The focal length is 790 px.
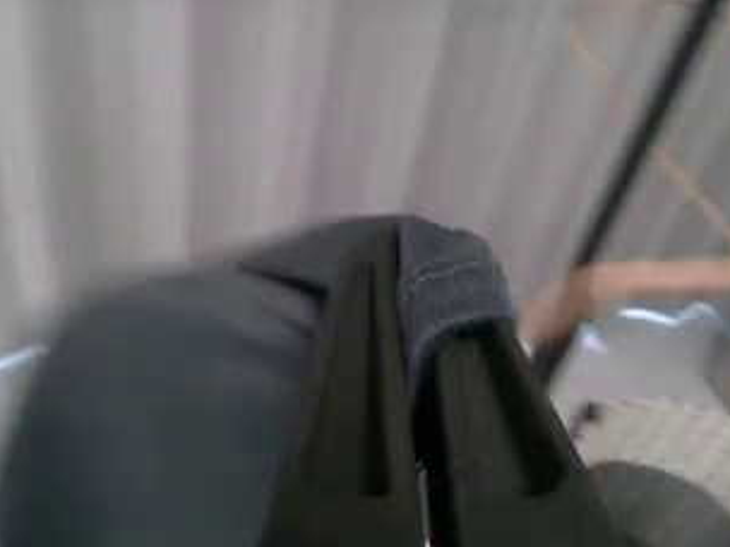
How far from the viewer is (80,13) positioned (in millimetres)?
1083

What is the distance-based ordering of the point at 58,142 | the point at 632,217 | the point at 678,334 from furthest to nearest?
the point at 678,334 → the point at 632,217 → the point at 58,142

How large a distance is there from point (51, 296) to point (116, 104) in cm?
41.1

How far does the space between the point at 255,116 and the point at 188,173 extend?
6.03 inches

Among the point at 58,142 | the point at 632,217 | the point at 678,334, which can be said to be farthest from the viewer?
the point at 678,334

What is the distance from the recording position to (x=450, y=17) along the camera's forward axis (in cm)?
123.3

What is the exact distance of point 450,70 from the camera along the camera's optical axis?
1.30 meters

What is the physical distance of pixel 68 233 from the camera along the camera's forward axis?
1.32 meters

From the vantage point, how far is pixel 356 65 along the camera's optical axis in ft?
4.09

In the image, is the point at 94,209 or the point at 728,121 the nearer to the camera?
the point at 94,209

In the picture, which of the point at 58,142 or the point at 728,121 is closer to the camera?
the point at 58,142

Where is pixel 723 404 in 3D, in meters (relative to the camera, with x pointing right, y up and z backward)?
(0.829, -0.304, -1.827)

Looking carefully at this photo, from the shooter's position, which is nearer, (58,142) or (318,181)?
(58,142)

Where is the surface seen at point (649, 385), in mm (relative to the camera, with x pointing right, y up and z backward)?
(655, -259, -1817)

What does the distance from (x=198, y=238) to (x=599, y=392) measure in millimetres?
956

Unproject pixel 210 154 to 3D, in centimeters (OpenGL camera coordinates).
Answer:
(-25.8, 19.8, -129.5)

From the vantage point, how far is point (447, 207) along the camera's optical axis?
1505mm

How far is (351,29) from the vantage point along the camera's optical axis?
120.3 cm

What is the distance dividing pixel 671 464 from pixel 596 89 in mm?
656

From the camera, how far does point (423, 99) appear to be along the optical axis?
1.31m

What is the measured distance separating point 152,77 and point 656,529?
106.6 cm

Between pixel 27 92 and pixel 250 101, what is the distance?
1.107ft

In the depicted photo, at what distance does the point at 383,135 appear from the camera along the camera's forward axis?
1348mm
